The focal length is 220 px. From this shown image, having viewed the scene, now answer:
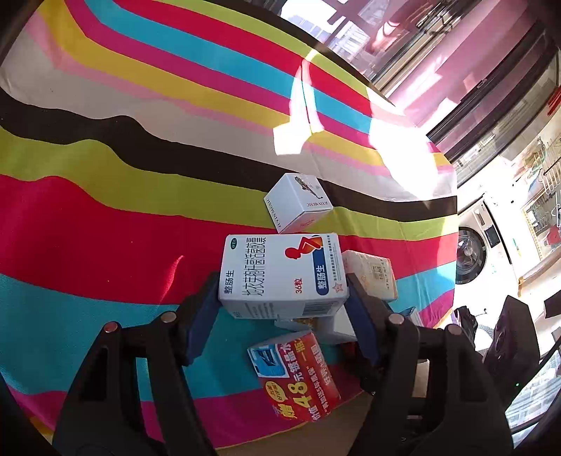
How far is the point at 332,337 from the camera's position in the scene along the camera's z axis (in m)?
0.133

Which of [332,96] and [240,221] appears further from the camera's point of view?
[332,96]

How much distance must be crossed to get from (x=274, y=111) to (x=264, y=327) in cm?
29.5

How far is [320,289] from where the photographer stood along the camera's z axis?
0.103 meters

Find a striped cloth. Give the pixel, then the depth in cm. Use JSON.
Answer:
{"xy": [105, 210], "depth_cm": 11.1}

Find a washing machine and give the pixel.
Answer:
[477, 246]

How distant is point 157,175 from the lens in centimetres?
15.4

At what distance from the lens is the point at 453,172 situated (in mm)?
403

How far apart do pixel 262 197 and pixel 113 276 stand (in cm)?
14.9

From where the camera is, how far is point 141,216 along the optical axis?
13.0 cm

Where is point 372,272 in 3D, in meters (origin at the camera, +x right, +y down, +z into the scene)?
(0.087, 0.052, 0.195)

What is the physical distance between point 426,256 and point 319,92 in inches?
15.64

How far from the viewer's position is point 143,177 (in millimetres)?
144

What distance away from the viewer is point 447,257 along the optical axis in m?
0.379

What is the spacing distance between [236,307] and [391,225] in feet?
1.052

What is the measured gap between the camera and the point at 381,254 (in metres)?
0.276

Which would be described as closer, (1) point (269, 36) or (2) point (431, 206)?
(1) point (269, 36)

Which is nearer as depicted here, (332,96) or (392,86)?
(332,96)

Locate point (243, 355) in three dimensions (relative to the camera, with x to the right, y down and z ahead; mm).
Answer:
(-26, 90, 121)
